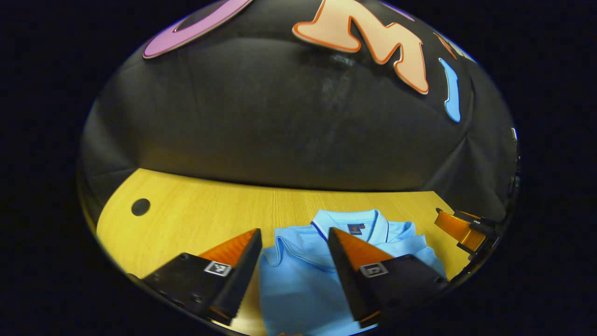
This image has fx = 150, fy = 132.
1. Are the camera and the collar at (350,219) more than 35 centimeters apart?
No.
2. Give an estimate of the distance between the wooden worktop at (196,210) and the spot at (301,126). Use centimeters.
Approximately 24.1 centimeters.
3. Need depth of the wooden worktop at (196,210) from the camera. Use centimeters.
Approximately 20.6 centimeters.
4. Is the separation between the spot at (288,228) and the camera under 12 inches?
Yes.
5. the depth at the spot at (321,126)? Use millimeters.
Approximately 232 millimeters.
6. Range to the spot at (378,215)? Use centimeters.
Approximately 26.3 centimeters.
